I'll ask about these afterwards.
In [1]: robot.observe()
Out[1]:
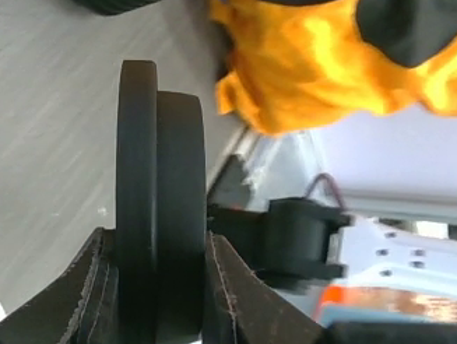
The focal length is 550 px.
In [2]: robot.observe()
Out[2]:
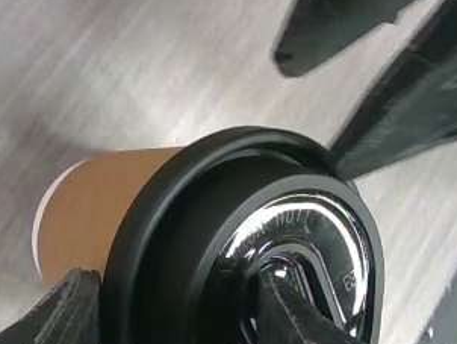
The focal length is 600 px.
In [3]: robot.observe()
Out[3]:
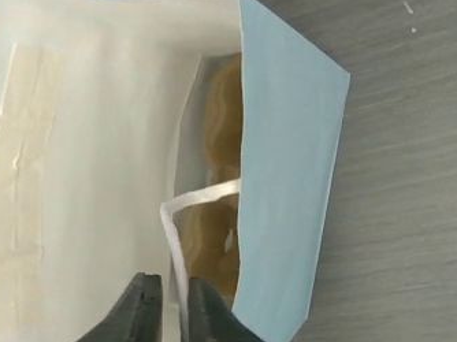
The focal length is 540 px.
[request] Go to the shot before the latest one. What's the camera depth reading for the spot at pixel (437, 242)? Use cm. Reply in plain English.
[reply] Depth: 37.9 cm.
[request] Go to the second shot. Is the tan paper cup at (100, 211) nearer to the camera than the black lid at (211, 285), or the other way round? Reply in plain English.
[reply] That would be the black lid.
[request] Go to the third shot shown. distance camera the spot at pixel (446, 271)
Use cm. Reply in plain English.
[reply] Looks like 42.7 cm.
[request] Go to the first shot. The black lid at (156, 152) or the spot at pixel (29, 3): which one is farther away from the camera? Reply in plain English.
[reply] The spot at pixel (29, 3) lies farther out.
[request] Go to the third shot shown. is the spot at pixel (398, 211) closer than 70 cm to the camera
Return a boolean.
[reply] True
